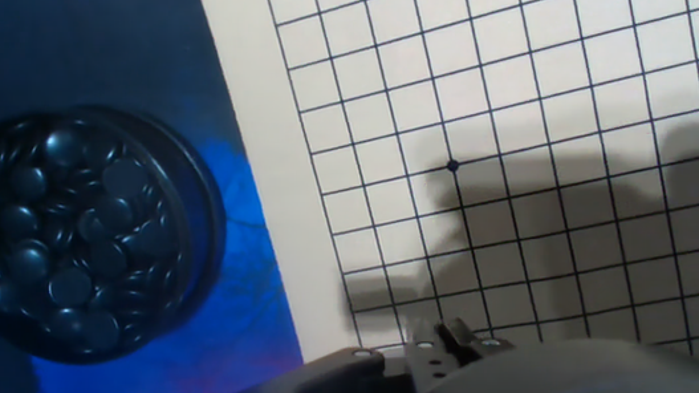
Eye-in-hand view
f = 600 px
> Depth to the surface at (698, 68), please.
About 0.283 meters.
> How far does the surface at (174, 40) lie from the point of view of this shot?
About 0.316 meters.
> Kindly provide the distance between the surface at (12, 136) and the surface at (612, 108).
About 0.290 meters.
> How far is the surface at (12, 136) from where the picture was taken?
About 0.290 meters.
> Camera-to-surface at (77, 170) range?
About 0.295 meters.
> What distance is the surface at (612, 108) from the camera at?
About 0.291 meters.
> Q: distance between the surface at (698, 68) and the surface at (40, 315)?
About 0.344 meters.
